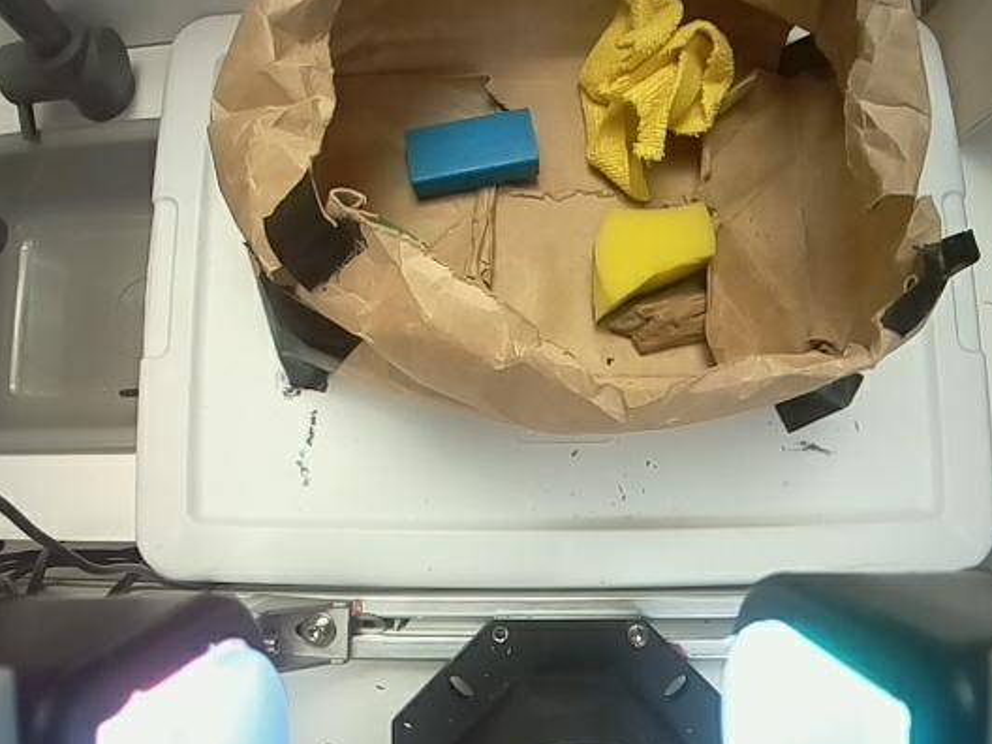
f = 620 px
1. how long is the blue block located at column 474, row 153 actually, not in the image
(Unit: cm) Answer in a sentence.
It comes to about 6.0 cm.
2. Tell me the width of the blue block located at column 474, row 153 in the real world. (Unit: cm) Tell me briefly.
About 3.2 cm.
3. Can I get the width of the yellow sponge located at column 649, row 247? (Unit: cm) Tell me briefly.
Around 3.8 cm across.
